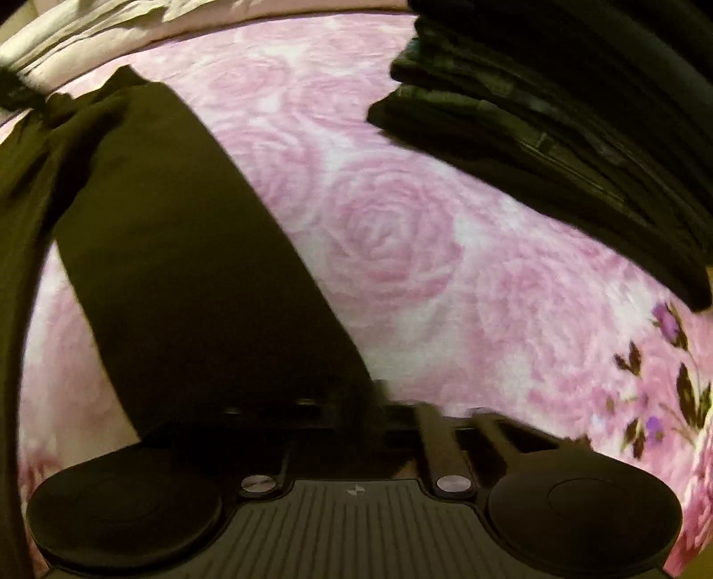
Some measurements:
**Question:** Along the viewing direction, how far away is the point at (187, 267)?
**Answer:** 15.7 cm

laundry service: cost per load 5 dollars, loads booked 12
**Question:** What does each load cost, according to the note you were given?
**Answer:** Each load costs 5 dollars.

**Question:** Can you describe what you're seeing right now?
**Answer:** I see my black gripper over a pink floral cloth, with a dark piece of fabric lying on the left and a stack of dark folded fabric at the upper right.

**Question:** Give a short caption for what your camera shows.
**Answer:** Dark fabrics on a floral cloth

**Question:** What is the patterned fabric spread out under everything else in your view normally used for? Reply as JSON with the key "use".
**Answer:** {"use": "covering a surface such as a bed or table"}

